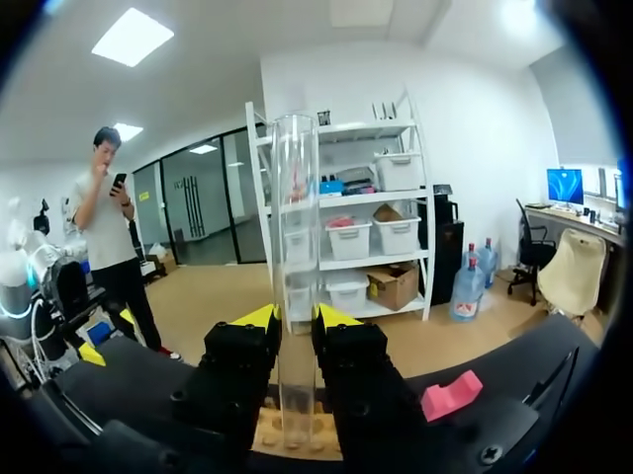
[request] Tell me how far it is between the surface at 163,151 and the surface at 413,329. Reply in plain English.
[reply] Around 16.2 feet.
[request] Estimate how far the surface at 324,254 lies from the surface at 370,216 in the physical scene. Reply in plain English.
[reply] 1.7 feet or so.
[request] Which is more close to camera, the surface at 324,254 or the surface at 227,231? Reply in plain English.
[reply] Pretty sure it's the surface at 324,254.
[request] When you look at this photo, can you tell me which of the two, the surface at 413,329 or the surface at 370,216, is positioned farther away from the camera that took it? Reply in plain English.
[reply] That would be the surface at 370,216.
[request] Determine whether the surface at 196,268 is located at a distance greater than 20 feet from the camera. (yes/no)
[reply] No.
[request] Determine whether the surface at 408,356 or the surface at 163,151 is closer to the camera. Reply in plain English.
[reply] The nearer one is the surface at 408,356.
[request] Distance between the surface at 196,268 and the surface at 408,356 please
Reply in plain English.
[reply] They're about 12.1 feet apart.
